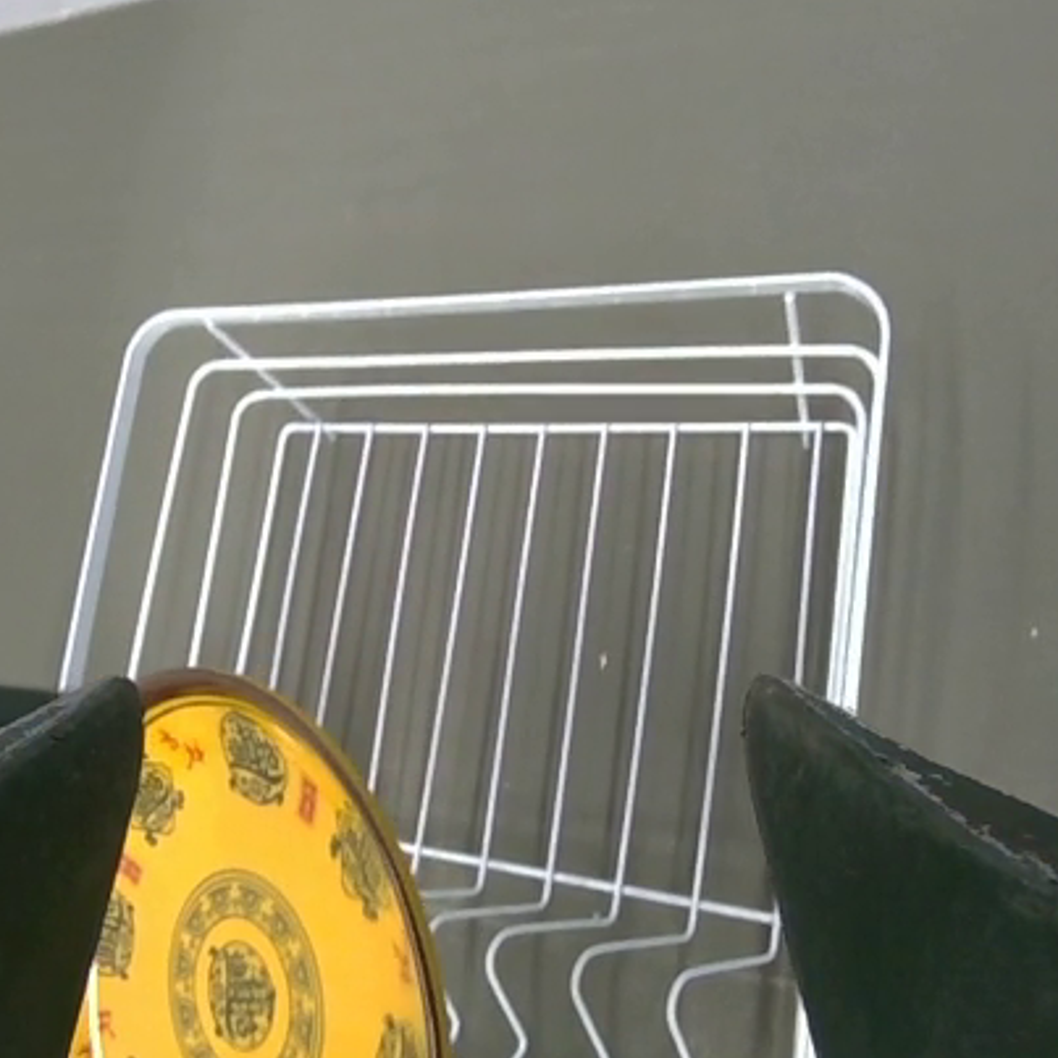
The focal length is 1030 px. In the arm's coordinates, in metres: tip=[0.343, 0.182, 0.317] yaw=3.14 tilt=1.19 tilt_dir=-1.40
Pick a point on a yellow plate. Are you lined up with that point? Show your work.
Yellow plate: at (266, 1040)
Spot straight below the gripper: (750, 798)
Error right in the image ~ -0.077 m
Error up in the image ~ -0.062 m
Image right, in the arm's axes = (cos(yaw), sin(yaw)) = (cos(3.14), sin(3.14)) = (-1.000, 0.002)
Image up, in the arm's axes = (-sin(yaw), cos(yaw)) = (-0.002, -1.000)
Move = error right * image right + error up * image up = -0.077 * (-1.000, 0.002) + (-0.062) * (-0.002, -1.000) = (0.077, 0.062) m
Target = tip + move = (0.343, 0.182) + (0.077, 0.062) = (0.420, 0.244) m
Length of the move = sqrt(0.077**2 + 0.062**2) = 0.099 m
Lined up (within 0.02 m)? 0.099 >= 0.02, so no
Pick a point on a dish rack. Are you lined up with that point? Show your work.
Dish rack: at (510, 529)
Spot straight below the gripper: (750, 798)
Error right in the image ~ -0.099 m
Error up in the image ~ 0.124 m
Image right, in the arm's axes = (cos(yaw), sin(yaw)) = (cos(3.14), sin(3.14)) = (-1.000, 0.002)
Image up, in the arm's axes = (-sin(yaw), cos(yaw)) = (-0.002, -1.000)
Move = error right * image right + error up * image up = -0.099 * (-1.000, 0.002) + 0.124 * (-0.002, -1.000) = (0.099, -0.124) m
Target = tip + move = (0.343, 0.182) + (0.099, -0.124) = (0.442, 0.058) m
Length of the move = sqrt(0.099**2 + (-0.124)**2) = 0.159 m
Lined up (within 0.02 m)? 0.159 >= 0.02, so no
